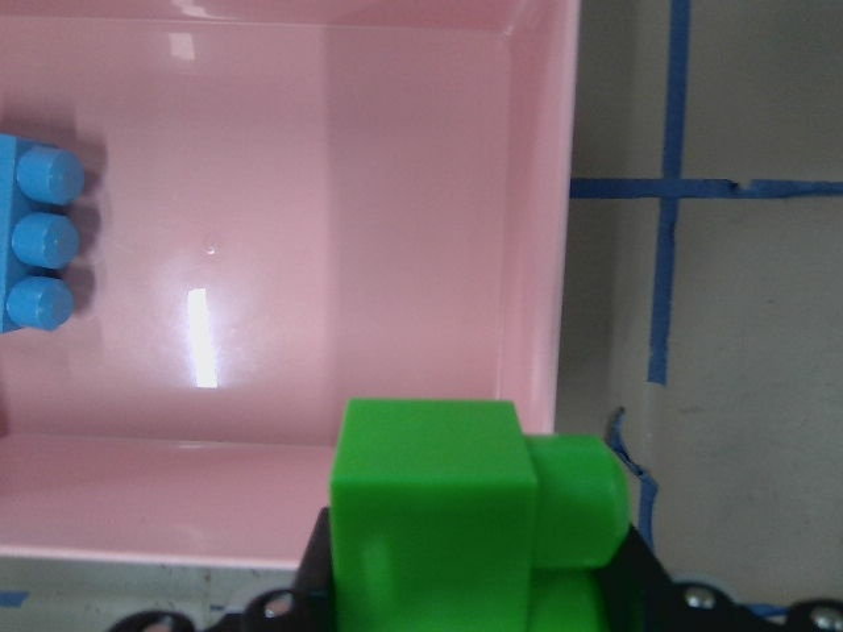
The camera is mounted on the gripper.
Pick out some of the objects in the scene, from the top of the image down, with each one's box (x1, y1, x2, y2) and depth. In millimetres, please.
1. pink plastic bin: [0, 0, 578, 567]; 318 mm
2. blue toy block: [0, 134, 84, 333]; 293 mm

